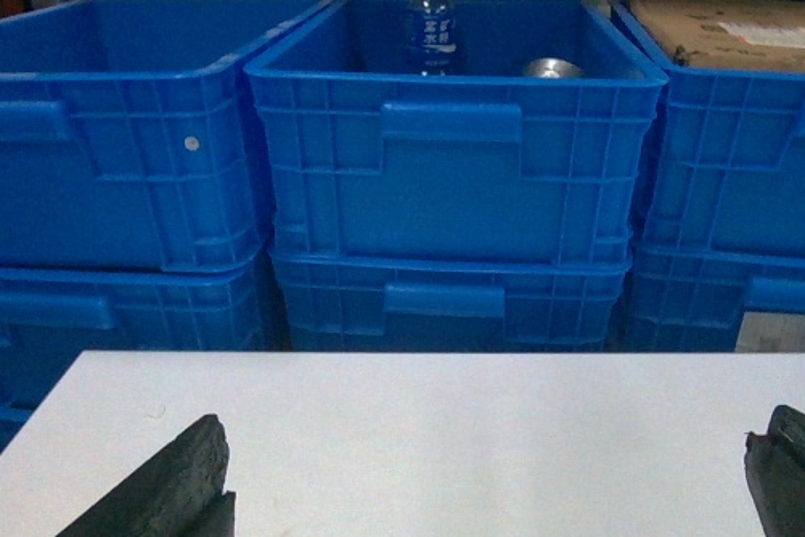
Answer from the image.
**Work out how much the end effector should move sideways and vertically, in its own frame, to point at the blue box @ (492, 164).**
3.5cm to the right and 10.9cm down

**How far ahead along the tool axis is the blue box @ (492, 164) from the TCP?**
39.9cm

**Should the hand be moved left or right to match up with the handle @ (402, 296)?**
left

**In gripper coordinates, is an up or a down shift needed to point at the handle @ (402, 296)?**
down

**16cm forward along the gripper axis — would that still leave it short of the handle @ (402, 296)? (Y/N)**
Y

